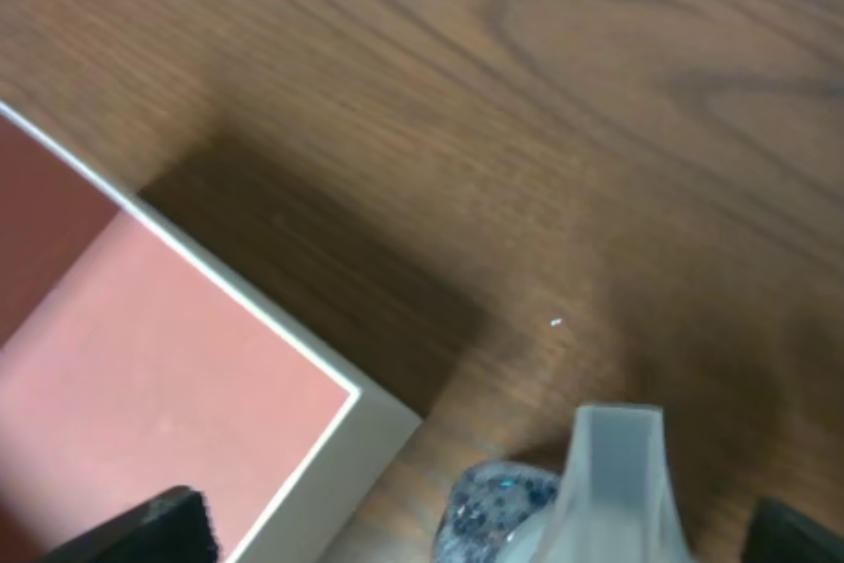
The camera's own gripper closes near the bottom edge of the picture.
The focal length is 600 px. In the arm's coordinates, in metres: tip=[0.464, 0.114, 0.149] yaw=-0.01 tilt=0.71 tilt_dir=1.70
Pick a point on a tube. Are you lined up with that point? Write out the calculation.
Tube: pixel (613, 512)
Going straight down, the gripper lands at: (493, 526)
Gap right in the image ≈ 0.023 m
Gap up in the image ≈ 0.005 m
Image right, in the arm's axes = (cos(yaw), sin(yaw)) = (cos(-0.01), sin(-0.01)) = (1.000, -0.010)
Image up, in the arm's axes = (-sin(yaw), cos(yaw)) = (0.010, 1.000)
Move = gap right × image right + gap up × image up = 0.023 × (1.000, -0.010) + 0.005 × (0.010, 1.000) = (0.023, 0.005) m
Target = tip + move = (0.464, 0.114) + (0.023, 0.005) = (0.487, 0.119) m
Distance to move = √(0.023² + 0.005²) = 0.024 m
Lined up (within 0.02 m)? 0.024 ≥ 0.02, so no
